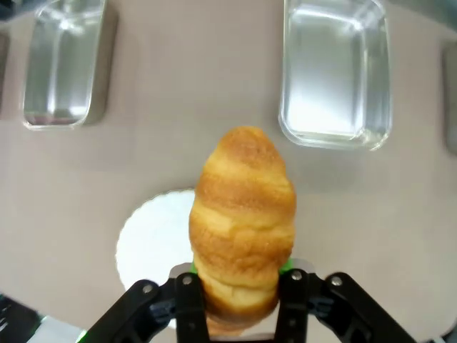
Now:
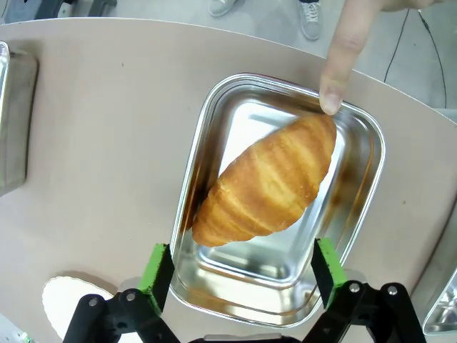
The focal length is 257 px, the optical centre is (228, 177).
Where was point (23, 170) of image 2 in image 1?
[104, 101]
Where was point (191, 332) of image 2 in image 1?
hidden
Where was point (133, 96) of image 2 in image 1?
[215, 20]
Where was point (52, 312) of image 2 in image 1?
[129, 264]
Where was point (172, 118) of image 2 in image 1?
[248, 28]
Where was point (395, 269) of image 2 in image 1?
[426, 116]
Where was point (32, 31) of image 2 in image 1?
out of view
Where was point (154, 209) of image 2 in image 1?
[245, 96]
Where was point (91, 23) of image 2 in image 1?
out of view
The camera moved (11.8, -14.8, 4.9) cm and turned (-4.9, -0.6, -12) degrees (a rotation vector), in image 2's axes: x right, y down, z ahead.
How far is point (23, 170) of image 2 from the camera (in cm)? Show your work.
Same point in image 1: (104, 101)
Lens distortion: too large to triangulate
Depth by eye ~ 24.3 cm
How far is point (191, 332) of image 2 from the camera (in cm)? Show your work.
Same point in image 1: hidden, so can't triangulate
Depth by eye ~ 27.4 cm
